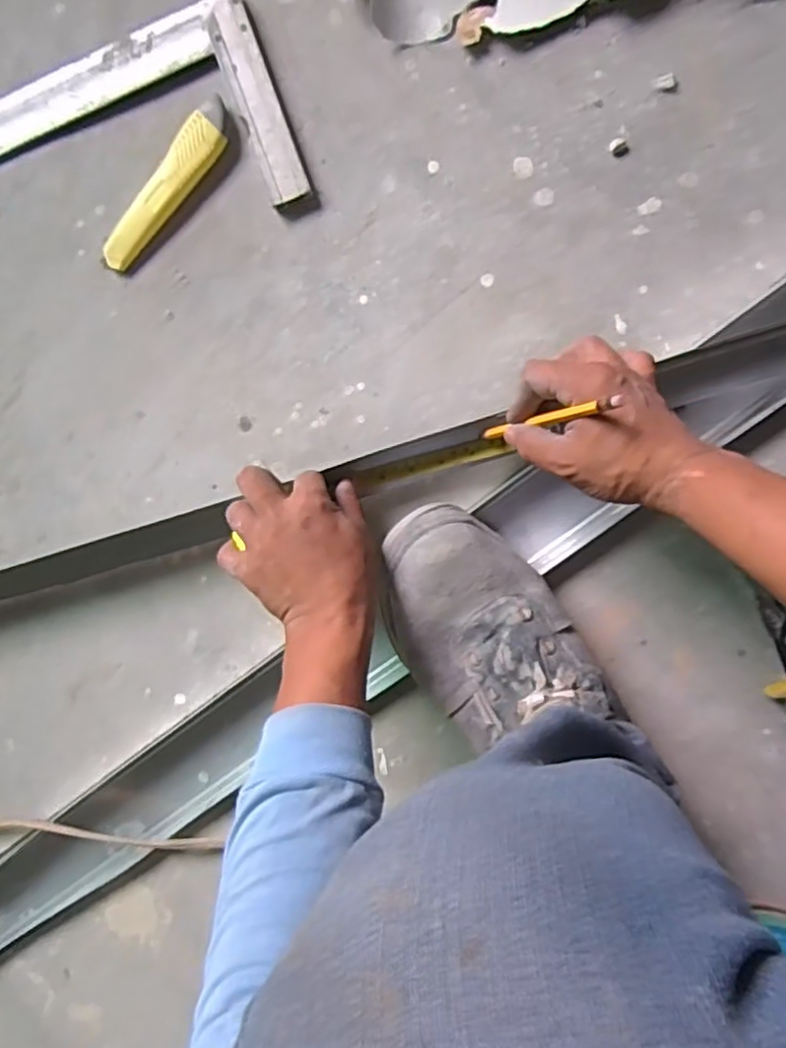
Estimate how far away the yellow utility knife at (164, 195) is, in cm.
55.4
